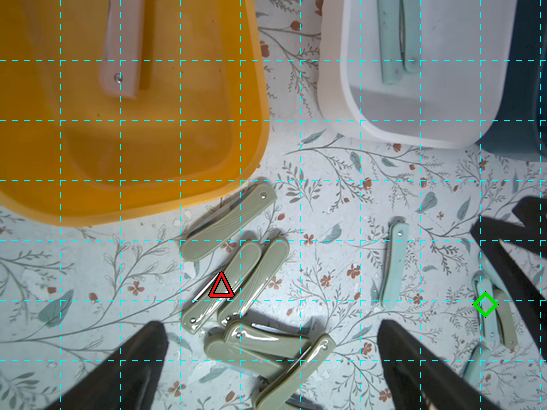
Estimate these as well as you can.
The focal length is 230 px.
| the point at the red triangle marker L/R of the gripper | Left. |
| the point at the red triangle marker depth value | 21.5 centimeters. |
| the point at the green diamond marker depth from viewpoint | 30.1 centimeters. |
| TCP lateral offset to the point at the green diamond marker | 27.4 centimeters right. |
